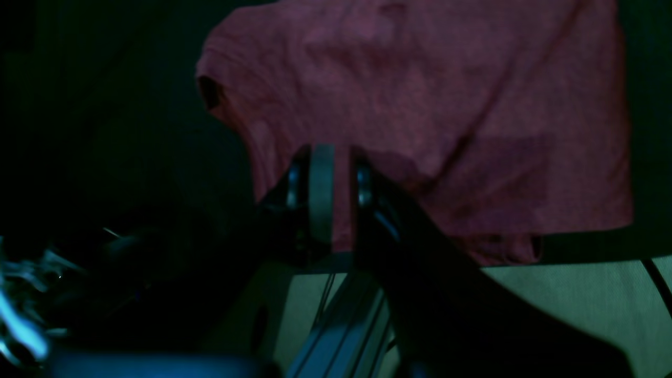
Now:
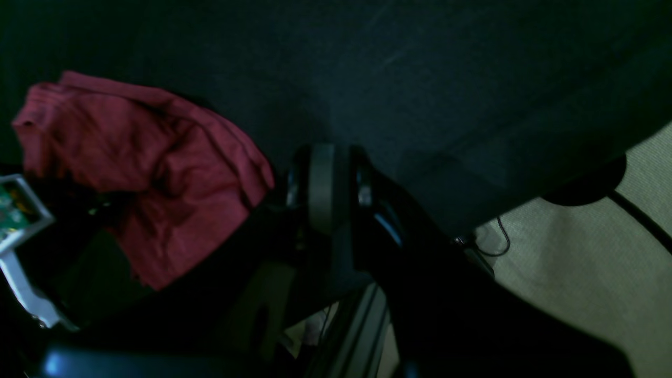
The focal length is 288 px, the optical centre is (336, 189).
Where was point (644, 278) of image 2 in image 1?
[595, 316]
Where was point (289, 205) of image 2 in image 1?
on the gripper
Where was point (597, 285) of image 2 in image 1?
[552, 307]
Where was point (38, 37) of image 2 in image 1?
out of view
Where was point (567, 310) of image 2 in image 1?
hidden
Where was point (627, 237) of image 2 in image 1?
[601, 279]
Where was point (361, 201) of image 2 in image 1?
on the gripper
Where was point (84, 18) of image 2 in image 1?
out of view
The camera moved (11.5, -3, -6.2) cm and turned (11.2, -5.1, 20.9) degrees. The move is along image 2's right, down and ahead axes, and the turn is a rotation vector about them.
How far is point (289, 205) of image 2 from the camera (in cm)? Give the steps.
In image 1: it moves with the camera, so can't triangulate
Depth ≈ 7.9 cm
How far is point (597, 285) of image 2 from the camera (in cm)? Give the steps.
In image 1: (552, 307)
Lens distortion: small
With the camera's turn undone = (552, 307) rotated by (-11.2, 5.1, -20.9) degrees = (660, 282)
Parallax in x = 660 − 597 = 63 px
Pixels from centre = 660 − 336 = 324 px
Depth = (focal length × move right − pixels from centre × move ahead) ÷ parallax = (288 × 11.5 − 324 × (-6.2)) ÷ 63 = (3312 − (-2008.8)) ÷ 63 = 5320.8 ÷ 63 = 84.5 cm
